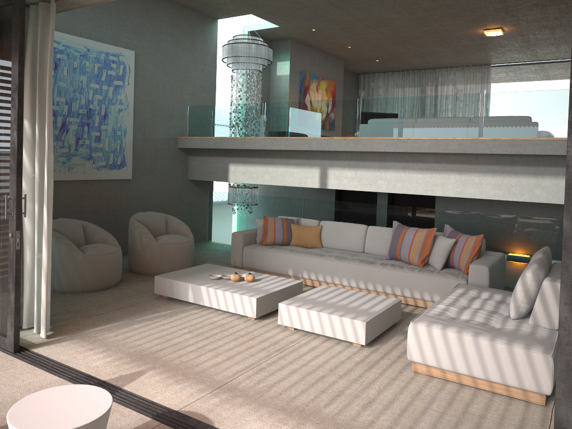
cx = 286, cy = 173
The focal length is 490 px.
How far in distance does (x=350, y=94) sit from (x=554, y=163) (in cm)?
920

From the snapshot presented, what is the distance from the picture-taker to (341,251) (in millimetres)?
6768

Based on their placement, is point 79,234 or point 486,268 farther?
point 79,234

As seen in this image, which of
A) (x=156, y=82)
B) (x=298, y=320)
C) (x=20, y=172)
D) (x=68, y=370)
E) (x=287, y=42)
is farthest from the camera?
(x=287, y=42)

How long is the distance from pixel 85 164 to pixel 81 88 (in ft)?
3.61

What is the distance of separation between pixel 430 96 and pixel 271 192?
4.40 metres

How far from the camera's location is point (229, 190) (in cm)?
976

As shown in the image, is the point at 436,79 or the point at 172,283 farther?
the point at 436,79

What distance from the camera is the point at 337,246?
22.5ft

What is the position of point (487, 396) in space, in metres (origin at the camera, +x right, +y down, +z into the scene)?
(1.42, 1.57, 3.48)

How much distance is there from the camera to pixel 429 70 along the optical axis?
45.6 ft

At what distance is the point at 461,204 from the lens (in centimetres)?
806

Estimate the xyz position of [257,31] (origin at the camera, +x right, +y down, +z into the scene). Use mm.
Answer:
(-594, -2982, 10401)

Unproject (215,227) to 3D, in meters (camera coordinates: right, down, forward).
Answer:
(-1.33, 1.04, 9.38)

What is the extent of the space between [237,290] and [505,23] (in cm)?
736

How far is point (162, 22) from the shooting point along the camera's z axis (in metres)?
8.42

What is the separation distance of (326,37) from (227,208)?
436 cm

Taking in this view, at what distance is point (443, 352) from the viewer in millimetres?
3656

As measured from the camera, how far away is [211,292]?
5.18 metres

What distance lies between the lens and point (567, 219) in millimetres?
1988

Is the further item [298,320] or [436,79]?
[436,79]

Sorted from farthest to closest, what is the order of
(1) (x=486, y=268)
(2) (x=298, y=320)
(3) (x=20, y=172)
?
1. (1) (x=486, y=268)
2. (2) (x=298, y=320)
3. (3) (x=20, y=172)

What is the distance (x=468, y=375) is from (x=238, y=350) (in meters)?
1.82
